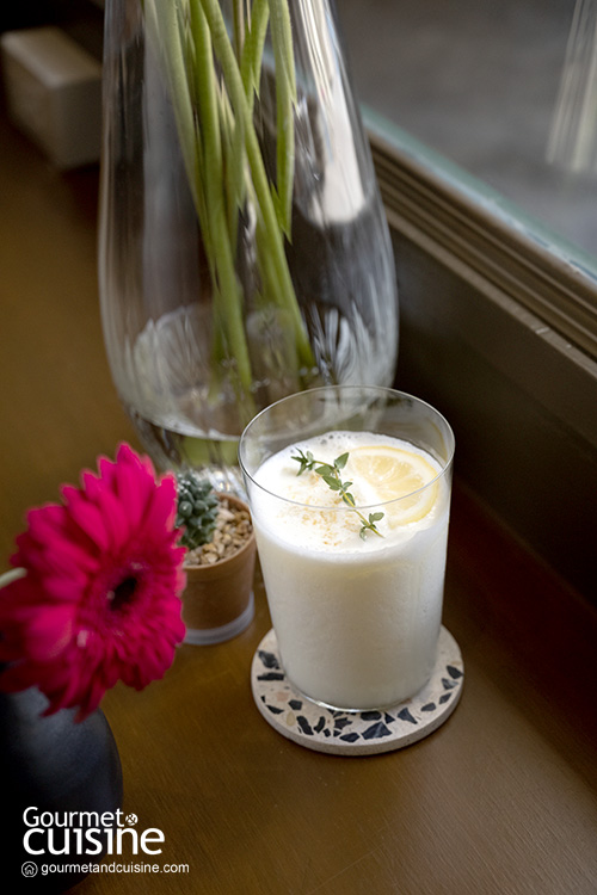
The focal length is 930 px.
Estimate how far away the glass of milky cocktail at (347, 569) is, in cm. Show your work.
Endpoints: (345, 387), (345, 710)
Physical span: about 17.6 cm
Apparent span = 710 - 387 = 323 px
Depth = focal length * physical span / apparent span = 930 * 17.6 / 323 = 50.7 cm
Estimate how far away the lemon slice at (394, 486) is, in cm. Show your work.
Endpoints: (356, 473), (438, 473)
Physical span: about 4.5 cm
Apparent span = 438 - 356 = 82 px
Depth = focal length * physical span / apparent span = 930 * 4.5 / 82 = 51.0 cm
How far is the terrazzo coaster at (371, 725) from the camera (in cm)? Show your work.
Endpoints: (251, 693), (462, 689)
Physical span: about 12.2 cm
Apparent span = sqrt((462 - 251)^2 + (693 - 689)^2) = 211 px
Depth = focal length * physical span / apparent span = 930 * 12.2 / 211 = 53.8 cm
